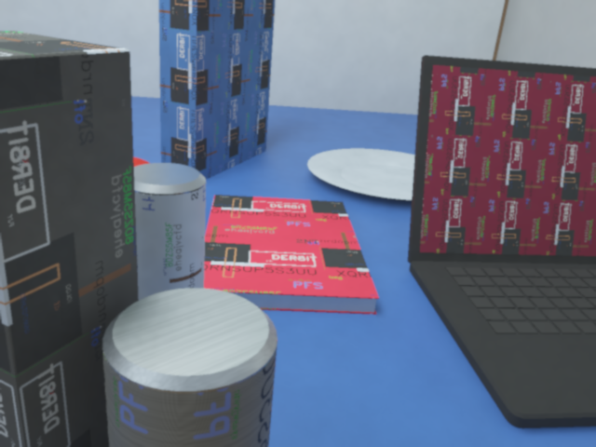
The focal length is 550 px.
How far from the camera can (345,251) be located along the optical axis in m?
0.538

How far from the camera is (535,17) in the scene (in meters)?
1.143

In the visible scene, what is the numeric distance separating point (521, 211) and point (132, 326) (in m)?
0.438

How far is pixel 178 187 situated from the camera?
0.330m

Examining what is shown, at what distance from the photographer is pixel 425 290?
0.501m

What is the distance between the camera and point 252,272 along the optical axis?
1.585 feet

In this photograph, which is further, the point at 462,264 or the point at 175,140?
the point at 175,140

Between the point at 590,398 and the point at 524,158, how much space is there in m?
0.255

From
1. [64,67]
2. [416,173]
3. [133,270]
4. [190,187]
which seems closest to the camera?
[64,67]

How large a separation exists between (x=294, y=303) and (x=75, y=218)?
0.257 m

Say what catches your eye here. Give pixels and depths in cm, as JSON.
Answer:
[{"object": "plate", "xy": [367, 171], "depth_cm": 83.5}, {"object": "book", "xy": [287, 255], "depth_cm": 51.9}]

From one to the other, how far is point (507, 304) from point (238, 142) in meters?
0.472

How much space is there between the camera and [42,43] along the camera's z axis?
8.85 inches

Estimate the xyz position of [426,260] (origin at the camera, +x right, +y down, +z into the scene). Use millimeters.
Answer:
(127, 36, 543)

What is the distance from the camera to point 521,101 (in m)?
0.537

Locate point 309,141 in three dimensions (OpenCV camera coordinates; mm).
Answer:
(21, -150, 995)

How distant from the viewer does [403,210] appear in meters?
0.703

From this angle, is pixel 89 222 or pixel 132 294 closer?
pixel 89 222
